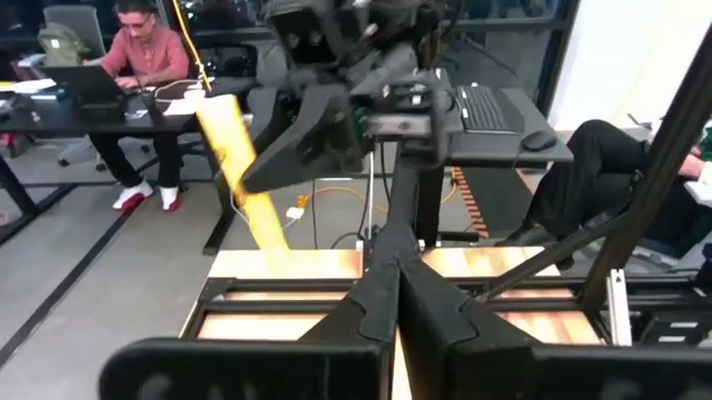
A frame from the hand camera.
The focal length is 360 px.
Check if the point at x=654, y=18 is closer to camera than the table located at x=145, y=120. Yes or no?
No

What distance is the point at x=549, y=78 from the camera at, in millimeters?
Roughly 3106 mm

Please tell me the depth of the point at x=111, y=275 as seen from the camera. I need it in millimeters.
Roughly 1926 mm

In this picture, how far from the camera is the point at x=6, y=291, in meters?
Roughly 1.836 m

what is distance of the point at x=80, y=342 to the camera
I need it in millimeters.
Roughly 1591 mm

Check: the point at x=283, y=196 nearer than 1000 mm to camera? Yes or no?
No

